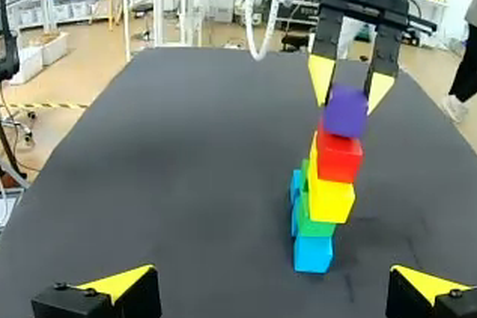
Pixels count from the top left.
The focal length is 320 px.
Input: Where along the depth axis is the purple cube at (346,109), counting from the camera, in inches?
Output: 9.4 in
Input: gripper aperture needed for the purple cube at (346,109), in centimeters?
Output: 3.1 cm
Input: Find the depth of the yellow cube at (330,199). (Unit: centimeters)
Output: 24.8 cm
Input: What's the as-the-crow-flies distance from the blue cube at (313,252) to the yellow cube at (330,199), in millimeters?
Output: 59 mm
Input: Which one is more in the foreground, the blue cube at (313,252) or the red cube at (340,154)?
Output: The red cube
